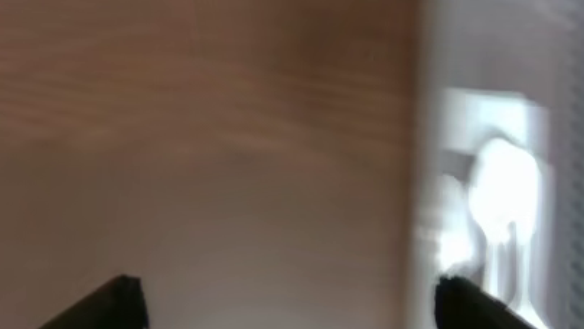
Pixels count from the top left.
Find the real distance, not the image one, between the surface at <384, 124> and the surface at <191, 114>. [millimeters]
142
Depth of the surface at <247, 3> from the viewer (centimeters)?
35.2
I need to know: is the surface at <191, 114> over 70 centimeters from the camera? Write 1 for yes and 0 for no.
0
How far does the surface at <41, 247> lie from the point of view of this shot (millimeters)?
335
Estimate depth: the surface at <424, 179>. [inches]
13.4
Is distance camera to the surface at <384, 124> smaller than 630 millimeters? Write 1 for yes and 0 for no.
1
